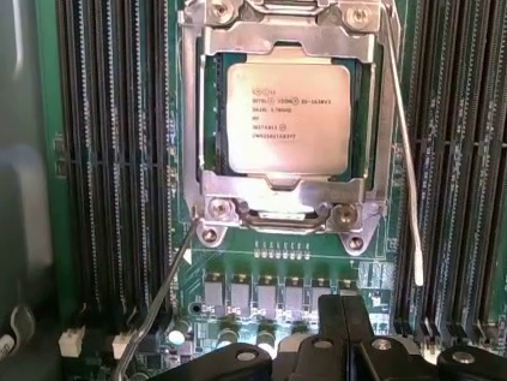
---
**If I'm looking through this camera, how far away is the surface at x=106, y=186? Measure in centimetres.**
18.2 cm.

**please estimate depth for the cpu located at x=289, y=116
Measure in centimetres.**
16.1 cm.

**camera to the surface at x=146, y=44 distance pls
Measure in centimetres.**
16.6 cm.

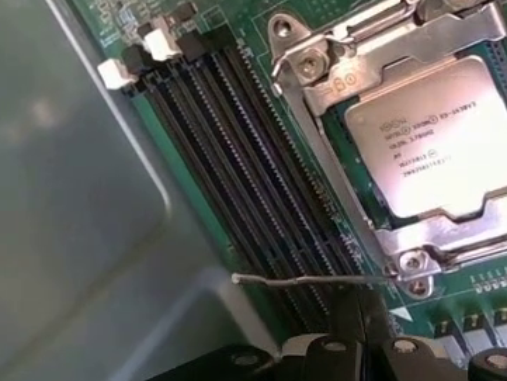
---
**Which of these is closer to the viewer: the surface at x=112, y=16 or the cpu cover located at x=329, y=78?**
The cpu cover located at x=329, y=78.

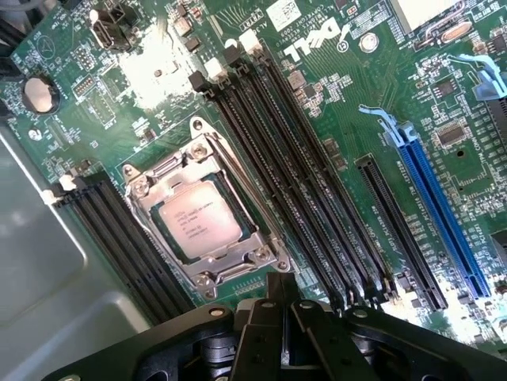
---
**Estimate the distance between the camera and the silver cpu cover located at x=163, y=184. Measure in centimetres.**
18.0 cm.

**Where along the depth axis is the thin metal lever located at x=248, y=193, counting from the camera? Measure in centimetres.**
17.4 cm.

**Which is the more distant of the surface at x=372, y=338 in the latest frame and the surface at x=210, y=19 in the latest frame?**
The surface at x=210, y=19 in the latest frame.

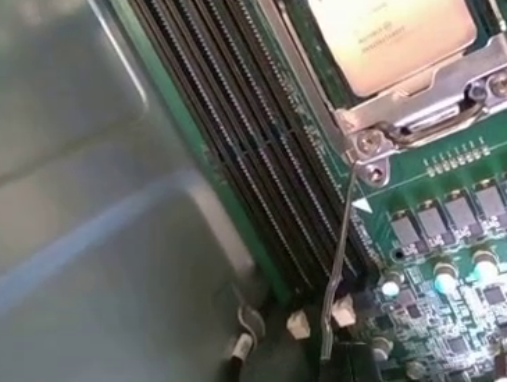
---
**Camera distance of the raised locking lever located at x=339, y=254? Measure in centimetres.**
20.0 cm.

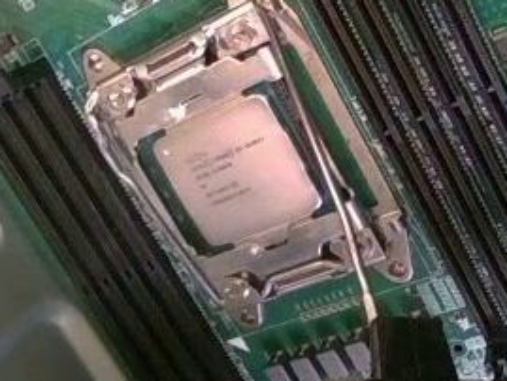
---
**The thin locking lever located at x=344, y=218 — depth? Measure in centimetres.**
20.5 cm.

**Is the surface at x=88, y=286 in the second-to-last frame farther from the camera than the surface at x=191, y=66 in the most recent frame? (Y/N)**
N.

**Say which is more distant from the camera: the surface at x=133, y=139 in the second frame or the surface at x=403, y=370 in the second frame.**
The surface at x=133, y=139 in the second frame.

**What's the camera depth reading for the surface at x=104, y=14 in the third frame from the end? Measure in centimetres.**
15.5 cm.

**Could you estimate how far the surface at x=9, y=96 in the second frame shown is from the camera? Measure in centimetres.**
15.8 cm.

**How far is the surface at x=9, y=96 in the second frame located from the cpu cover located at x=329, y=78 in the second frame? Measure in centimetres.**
8.9 cm.

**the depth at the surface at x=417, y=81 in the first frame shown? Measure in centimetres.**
15.7 cm.

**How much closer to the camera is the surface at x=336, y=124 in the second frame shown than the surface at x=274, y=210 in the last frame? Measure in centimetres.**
5.4 cm.

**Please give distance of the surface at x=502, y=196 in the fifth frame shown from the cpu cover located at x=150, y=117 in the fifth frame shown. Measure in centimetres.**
10.3 cm.

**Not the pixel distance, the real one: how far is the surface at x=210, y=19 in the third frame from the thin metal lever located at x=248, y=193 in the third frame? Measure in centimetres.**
9.0 cm.

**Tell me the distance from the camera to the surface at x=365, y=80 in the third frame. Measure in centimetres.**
14.4 cm.

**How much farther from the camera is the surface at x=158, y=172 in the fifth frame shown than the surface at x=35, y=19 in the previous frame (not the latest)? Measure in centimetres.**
5.3 cm.

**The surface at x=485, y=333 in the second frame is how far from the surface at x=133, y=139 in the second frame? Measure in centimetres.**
13.2 cm.

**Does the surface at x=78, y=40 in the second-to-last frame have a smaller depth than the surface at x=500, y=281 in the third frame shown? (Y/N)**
N.

